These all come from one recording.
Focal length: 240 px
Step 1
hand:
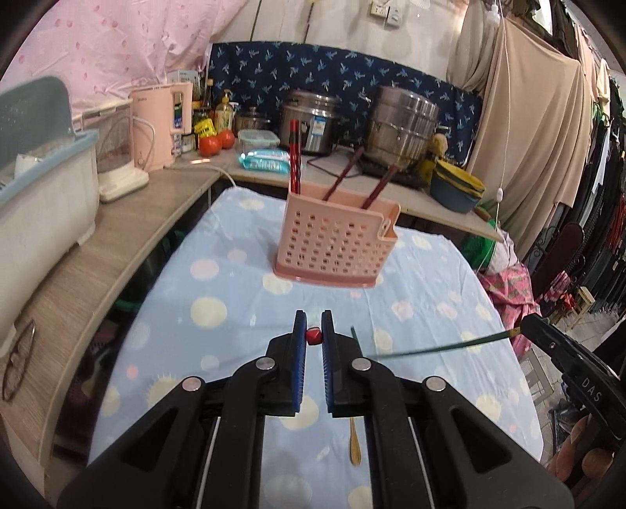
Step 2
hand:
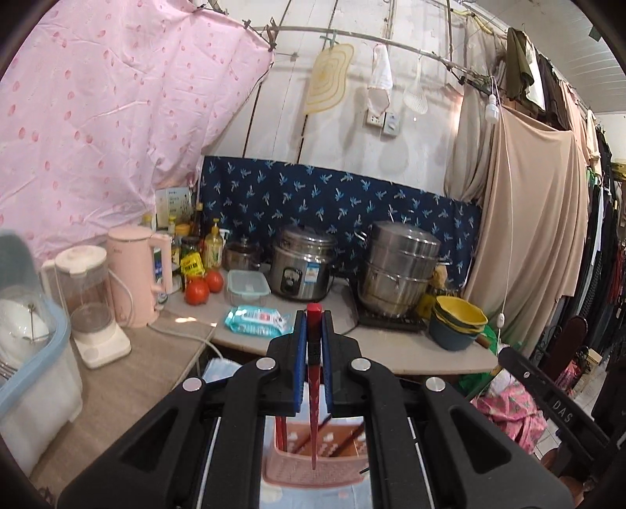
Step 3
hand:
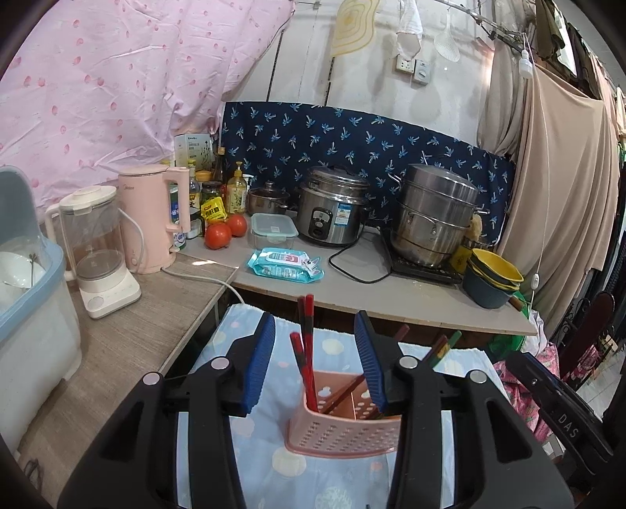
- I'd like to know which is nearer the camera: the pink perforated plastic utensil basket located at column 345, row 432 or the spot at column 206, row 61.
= pink perforated plastic utensil basket located at column 345, row 432
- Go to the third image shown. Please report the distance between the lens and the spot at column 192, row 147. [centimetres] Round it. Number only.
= 85
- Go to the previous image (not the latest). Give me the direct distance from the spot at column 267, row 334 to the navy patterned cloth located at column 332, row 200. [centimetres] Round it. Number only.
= 68
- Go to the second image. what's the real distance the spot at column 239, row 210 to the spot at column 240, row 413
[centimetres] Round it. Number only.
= 118
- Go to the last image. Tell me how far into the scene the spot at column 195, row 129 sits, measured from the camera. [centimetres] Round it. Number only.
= 85
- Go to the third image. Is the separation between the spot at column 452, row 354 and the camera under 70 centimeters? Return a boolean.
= true
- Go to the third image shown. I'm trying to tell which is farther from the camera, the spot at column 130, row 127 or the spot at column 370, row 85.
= spot at column 370, row 85
